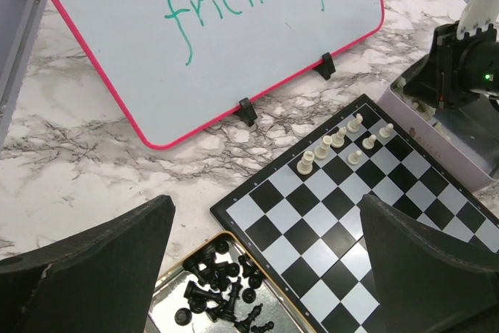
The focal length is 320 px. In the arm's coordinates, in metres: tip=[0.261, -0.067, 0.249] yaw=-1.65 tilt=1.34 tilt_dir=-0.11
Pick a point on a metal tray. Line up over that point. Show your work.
Metal tray: pixel (279, 311)
Going straight down, the gripper lands at: (246, 270)
Gap right in the picture ~ 0.038 m
Gap up in the picture ~ -0.043 m
Picture right, in the arm's axes = (cos(yaw), sin(yaw)) = (cos(-1.65), sin(-1.65)) = (-0.079, -0.997)
Picture up, in the arm's axes = (-sin(yaw), cos(yaw)) = (0.997, -0.079)
Move = gap right * picture right + gap up * picture up = 0.038 * (-0.079, -0.997) + (-0.043) * (0.997, -0.079) = (-0.046, -0.034) m
Target = tip + move = (0.261, -0.067) + (-0.046, -0.034) = (0.215, -0.101) m
Distance to move = sqrt((-0.046)**2 + (-0.034)**2) = 0.057 m
Lined up already (within 0.02 m)? 0.057 >= 0.02, so no
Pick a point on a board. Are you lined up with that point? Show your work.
Board: pixel (290, 213)
Going straight down, the gripper lands at: (246, 270)
Gap right in the picture ~ 0.049 m
Gap up in the picture ~ 0.064 m
Picture right, in the arm's axes = (cos(yaw), sin(yaw)) = (cos(-1.65), sin(-1.65)) = (-0.079, -0.997)
Picture up, in the arm's axes = (-sin(yaw), cos(yaw)) = (0.997, -0.079)
Move = gap right * picture right + gap up * picture up = 0.049 * (-0.079, -0.997) + 0.064 * (0.997, -0.079) = (0.060, -0.054) m
Target = tip + move = (0.261, -0.067) + (0.060, -0.054) = (0.321, -0.121) m
Distance to move = sqrt(0.060**2 + (-0.054)**2) = 0.081 m
Lined up (within 0.02 m)? 0.081 >= 0.02, so no
